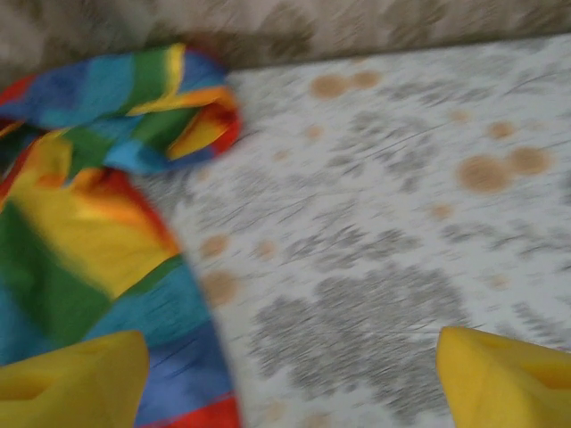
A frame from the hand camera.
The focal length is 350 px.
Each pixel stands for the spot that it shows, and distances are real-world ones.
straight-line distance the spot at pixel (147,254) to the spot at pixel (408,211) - 22 cm
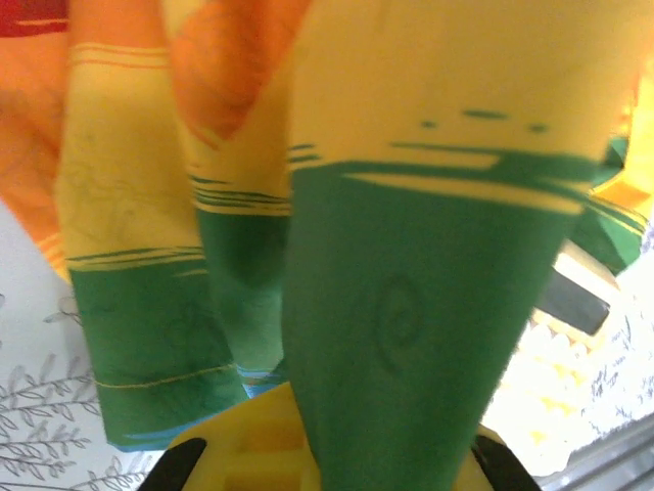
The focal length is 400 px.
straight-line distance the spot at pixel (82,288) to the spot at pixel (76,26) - 7 cm
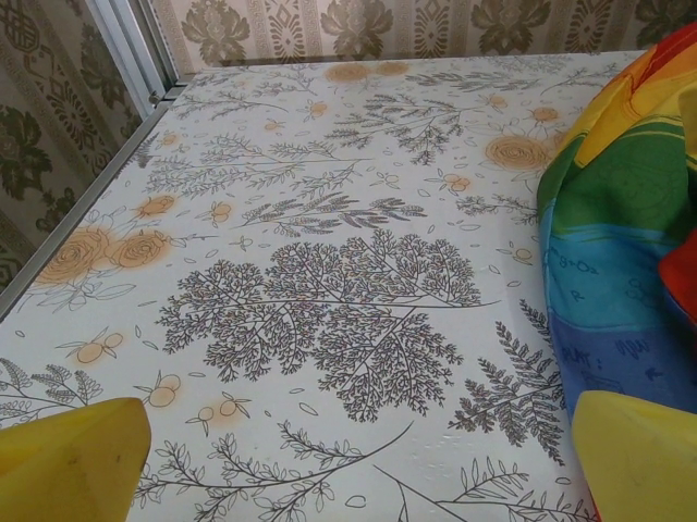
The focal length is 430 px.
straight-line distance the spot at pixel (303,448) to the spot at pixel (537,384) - 10 cm
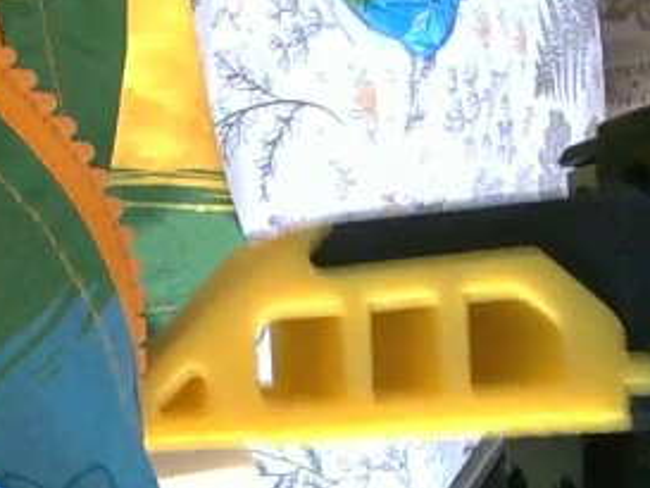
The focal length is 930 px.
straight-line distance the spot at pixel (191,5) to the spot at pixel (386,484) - 22 cm
